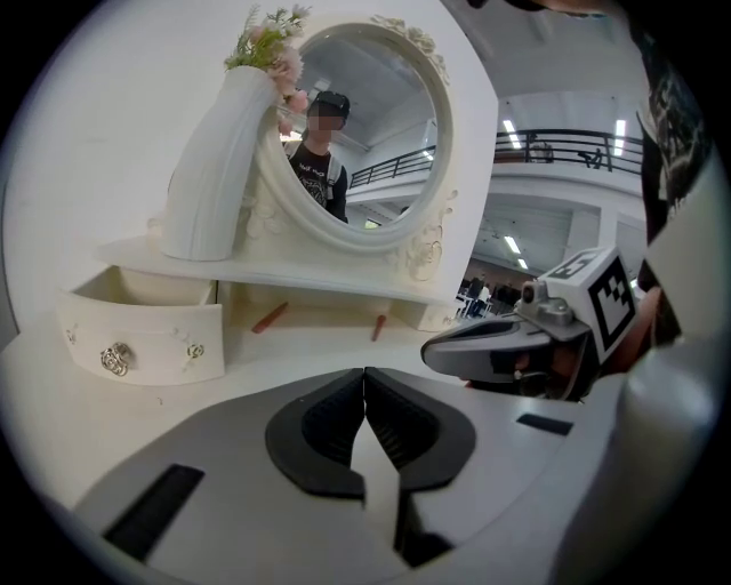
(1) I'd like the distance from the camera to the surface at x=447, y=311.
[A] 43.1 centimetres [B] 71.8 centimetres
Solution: [A] 43.1 centimetres
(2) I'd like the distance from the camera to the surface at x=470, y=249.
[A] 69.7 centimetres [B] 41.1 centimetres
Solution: [A] 69.7 centimetres
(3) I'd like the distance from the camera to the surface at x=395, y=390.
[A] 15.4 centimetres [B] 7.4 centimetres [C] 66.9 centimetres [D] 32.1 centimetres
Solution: [B] 7.4 centimetres
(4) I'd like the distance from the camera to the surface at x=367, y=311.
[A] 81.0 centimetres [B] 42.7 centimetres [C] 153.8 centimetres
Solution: [B] 42.7 centimetres
